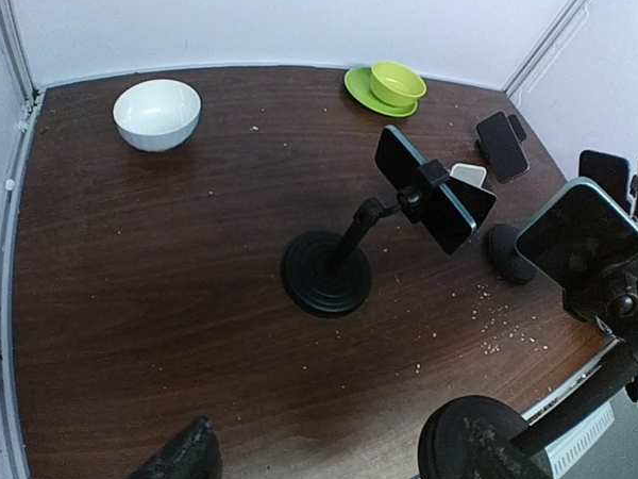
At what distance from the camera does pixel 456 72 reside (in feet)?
2.671

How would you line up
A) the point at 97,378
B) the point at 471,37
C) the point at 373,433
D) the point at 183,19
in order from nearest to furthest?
the point at 97,378
the point at 373,433
the point at 183,19
the point at 471,37

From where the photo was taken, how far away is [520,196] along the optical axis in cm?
64.3

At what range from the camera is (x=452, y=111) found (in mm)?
723

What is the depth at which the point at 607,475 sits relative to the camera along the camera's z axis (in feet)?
1.233

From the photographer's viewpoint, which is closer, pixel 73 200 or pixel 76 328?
pixel 76 328

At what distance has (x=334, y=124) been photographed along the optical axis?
58.8 centimetres

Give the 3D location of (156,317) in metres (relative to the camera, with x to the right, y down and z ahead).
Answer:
(-0.179, 0.084, 0.360)

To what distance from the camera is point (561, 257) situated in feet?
0.646

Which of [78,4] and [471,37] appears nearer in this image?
[78,4]

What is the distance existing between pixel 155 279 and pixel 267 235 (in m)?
0.148

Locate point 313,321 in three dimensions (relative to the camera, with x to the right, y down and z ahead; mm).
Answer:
(-7, 95, 407)

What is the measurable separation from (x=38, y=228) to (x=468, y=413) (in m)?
0.505

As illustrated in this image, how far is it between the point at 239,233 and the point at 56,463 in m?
0.346

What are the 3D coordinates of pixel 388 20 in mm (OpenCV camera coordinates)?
(137, -451, 635)

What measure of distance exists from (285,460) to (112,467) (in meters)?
0.182

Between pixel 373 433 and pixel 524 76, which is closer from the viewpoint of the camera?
pixel 373 433

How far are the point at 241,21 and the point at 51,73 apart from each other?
1.201 ft

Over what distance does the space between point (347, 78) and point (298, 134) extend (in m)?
0.188

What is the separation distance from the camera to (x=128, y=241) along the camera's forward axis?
393 mm

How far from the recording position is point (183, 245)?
41.2 cm

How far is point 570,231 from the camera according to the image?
184mm

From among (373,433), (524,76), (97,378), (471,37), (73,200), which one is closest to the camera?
(97,378)
